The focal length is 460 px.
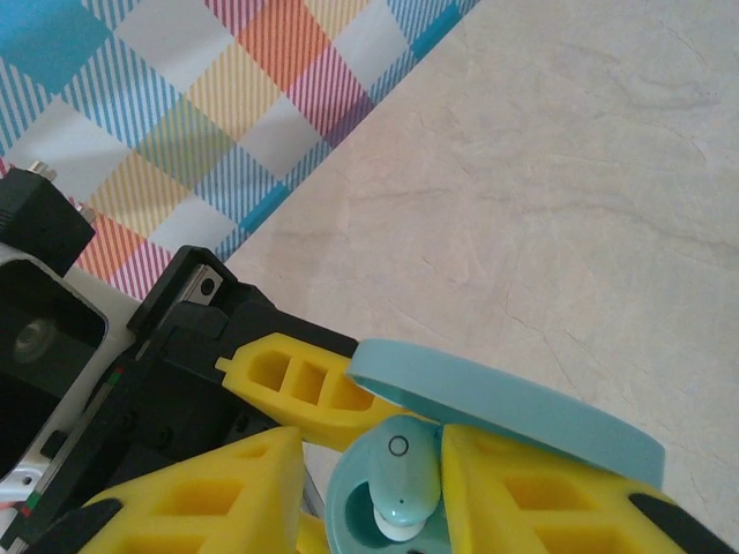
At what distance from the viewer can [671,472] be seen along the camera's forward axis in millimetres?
280

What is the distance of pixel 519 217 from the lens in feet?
1.35

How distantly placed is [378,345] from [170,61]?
0.52m

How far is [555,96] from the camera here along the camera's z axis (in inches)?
17.63

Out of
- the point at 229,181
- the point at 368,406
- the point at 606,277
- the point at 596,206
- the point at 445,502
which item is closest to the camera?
the point at 445,502

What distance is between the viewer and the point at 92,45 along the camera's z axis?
17.65 inches

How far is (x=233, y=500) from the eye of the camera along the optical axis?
70 millimetres

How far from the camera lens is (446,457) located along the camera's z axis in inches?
3.42

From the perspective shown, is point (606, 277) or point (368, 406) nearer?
point (368, 406)

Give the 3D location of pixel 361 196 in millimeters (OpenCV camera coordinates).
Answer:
(-2, -95, 529)

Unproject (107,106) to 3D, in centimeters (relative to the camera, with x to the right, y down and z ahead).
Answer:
(-27.6, -18.5, 48.5)

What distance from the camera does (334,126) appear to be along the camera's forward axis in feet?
2.11

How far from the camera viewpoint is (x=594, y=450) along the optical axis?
6.8 cm

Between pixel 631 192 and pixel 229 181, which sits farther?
pixel 229 181

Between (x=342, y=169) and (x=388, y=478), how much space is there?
1.680ft

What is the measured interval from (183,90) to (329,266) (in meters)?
0.26

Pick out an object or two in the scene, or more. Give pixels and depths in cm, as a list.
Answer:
- bench (601, 162): 39.3 cm
- lid (508, 410): 7.2 cm

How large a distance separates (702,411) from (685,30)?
13.35 inches
